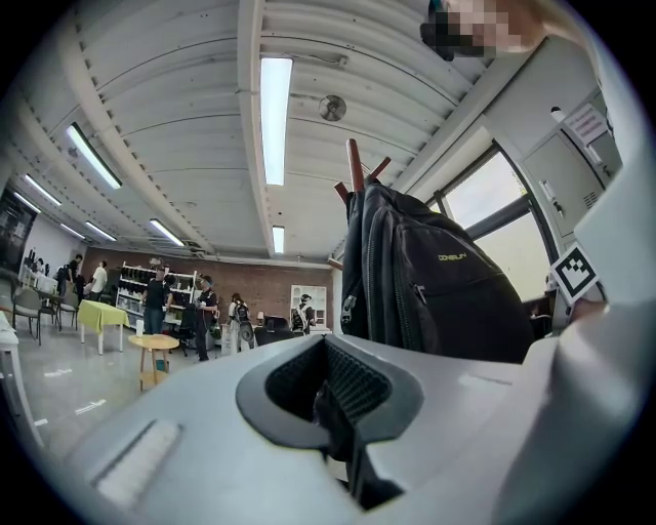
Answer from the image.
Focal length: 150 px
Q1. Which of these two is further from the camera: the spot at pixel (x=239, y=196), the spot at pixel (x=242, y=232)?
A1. The spot at pixel (x=242, y=232)

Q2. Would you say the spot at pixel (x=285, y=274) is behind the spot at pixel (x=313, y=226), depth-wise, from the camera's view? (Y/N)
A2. Y

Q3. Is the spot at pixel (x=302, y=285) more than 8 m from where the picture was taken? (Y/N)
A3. N

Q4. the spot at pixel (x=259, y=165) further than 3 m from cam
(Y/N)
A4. N

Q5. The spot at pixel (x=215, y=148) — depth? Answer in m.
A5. 1.39 m

